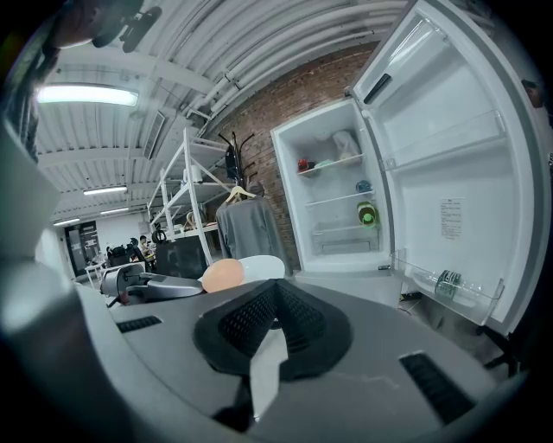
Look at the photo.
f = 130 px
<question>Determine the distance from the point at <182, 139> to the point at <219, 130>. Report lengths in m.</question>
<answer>0.73 metres</answer>
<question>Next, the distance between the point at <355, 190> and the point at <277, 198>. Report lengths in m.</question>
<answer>0.75 metres</answer>
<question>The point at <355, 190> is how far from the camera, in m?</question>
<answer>0.86 metres</answer>
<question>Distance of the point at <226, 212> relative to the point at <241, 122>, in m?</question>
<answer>1.29 metres</answer>
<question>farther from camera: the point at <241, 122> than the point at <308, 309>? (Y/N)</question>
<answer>Y</answer>
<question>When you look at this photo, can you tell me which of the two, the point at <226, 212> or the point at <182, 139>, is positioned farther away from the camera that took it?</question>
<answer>the point at <182, 139></answer>
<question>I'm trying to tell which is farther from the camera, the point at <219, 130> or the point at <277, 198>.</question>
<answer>the point at <219, 130></answer>
